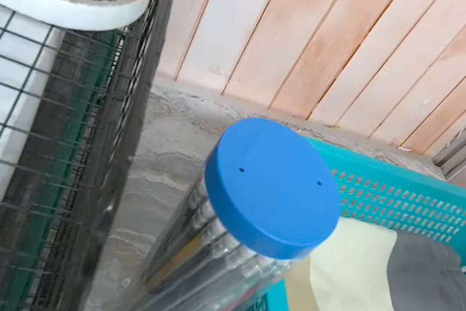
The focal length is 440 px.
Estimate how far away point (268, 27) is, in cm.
51.4
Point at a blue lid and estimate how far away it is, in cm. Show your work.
Pixel: (273, 192)
Edges: (229, 127), (312, 249)
Span in pixels = √((312 − 229)² + (249 − 127)²) = 148 px
True span ≈ 6.4 cm
Depth = focal length × true span / span in pixels = 440 × 6.4 / 148 = 19.0 cm
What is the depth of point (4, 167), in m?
0.152
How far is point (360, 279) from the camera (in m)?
0.443
